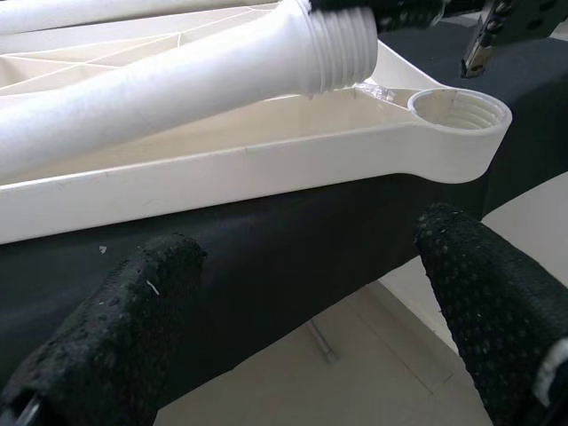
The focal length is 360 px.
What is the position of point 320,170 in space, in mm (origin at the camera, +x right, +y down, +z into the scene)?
(22, -25, 220)

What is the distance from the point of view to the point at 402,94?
0.790 feet

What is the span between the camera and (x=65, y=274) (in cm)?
19.7

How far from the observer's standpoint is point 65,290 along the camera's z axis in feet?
0.63

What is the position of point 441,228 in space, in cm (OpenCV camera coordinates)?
(3.8, 0.4, 8.8)

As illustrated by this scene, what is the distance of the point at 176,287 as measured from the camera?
8.2cm

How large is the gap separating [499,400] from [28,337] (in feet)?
0.66

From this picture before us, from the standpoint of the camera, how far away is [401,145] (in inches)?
8.50

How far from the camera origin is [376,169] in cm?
22.7

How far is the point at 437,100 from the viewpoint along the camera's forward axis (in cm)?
23.6

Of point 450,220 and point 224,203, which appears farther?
point 224,203

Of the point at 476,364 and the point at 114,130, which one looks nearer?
the point at 476,364

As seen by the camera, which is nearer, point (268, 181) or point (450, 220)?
point (450, 220)

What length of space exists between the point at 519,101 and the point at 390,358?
0.68 metres

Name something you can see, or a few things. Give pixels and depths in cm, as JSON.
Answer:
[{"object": "empty threaded corner socket", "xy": [461, 111], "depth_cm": 23.7}]

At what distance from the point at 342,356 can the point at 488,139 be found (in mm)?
728

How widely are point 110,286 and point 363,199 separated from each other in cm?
19.7

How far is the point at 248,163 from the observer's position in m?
0.21
